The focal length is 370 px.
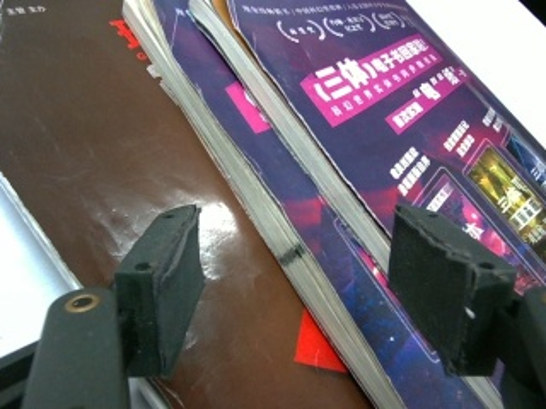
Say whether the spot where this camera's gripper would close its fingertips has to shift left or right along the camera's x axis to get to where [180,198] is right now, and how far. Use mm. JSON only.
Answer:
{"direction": "left", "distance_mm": 40}

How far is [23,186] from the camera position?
0.108 meters

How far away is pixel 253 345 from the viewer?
0.373 feet

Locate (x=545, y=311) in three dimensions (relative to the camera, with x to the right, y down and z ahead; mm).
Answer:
(45, 18, 62)

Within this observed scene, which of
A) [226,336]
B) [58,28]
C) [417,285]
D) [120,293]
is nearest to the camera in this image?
[120,293]

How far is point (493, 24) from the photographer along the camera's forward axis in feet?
1.156

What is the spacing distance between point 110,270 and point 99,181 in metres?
0.030

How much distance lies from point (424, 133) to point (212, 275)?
0.408 ft

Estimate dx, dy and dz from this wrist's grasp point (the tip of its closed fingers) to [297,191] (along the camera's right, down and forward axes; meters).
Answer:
(0.001, -0.012, 0.020)

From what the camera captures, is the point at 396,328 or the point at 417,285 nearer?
the point at 417,285

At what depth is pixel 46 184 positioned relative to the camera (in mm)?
111

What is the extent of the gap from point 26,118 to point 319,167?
0.332 feet

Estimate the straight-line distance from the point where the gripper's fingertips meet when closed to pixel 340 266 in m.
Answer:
0.023

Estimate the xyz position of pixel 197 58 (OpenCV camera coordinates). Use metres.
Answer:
(-0.030, -0.058, 0.146)

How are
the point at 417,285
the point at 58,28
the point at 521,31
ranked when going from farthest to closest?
the point at 521,31 > the point at 58,28 > the point at 417,285

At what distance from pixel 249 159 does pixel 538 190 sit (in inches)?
6.47

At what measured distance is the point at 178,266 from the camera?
0.076 metres

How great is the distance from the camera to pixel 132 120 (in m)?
0.135

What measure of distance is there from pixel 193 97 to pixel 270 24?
0.058m

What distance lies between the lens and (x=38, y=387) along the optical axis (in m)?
0.047

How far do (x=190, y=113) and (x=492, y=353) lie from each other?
0.121 meters

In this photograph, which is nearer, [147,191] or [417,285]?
[417,285]

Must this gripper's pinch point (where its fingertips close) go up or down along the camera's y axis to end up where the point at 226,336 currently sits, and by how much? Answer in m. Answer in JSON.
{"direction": "down", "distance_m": 0.033}

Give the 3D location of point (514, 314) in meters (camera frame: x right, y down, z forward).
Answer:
(0.044, 0.020, 0.068)

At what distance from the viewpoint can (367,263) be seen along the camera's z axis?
0.131 meters

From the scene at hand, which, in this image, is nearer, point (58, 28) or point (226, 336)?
point (226, 336)

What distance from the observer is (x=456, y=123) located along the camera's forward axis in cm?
19.7
